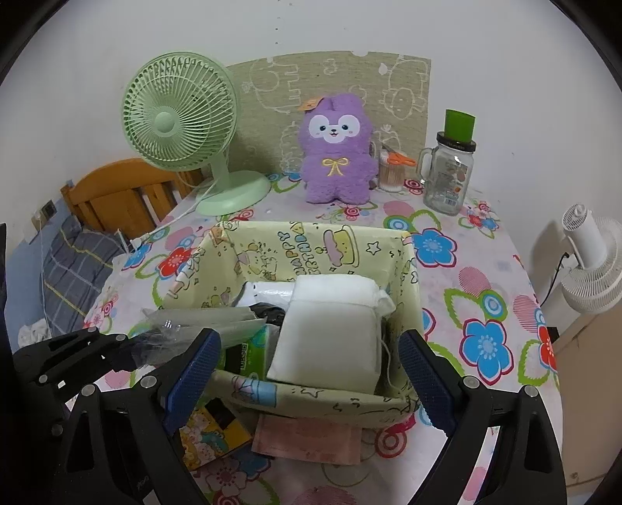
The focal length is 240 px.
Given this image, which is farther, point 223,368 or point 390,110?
point 390,110

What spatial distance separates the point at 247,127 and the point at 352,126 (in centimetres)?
25.7

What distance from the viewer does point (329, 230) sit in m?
0.218

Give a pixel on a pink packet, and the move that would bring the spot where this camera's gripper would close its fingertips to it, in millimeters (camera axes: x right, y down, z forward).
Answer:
(307,439), offset (-2, 111, 36)

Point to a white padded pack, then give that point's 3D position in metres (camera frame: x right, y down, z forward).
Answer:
[331,326], at (0.014, 0.040, 0.152)

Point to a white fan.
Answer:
[591,264]

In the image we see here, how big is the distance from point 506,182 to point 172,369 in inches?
26.57

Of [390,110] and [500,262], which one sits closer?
[500,262]

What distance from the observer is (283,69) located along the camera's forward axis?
1.197 ft

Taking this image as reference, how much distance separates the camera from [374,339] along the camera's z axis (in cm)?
14.9

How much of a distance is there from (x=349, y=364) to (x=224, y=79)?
371mm

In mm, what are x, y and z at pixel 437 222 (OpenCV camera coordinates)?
(221, -75, 367)

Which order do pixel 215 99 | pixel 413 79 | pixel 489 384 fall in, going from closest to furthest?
pixel 489 384
pixel 215 99
pixel 413 79

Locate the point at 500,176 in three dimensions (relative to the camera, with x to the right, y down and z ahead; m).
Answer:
(0.455, -0.214, 0.405)

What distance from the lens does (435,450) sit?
5.70 inches

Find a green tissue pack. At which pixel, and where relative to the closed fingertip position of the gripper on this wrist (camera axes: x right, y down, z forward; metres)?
(249, 350), offset (-0.051, 0.034, 0.057)

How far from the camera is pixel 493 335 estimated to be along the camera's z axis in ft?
0.699

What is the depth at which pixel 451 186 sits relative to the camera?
0.339 meters

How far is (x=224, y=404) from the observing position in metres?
0.177

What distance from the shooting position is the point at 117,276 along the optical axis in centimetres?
34.2

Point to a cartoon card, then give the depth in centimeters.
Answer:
(214, 431), 15.7 centimeters

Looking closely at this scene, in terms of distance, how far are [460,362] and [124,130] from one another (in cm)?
59.2

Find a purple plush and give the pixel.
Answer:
(336, 152)
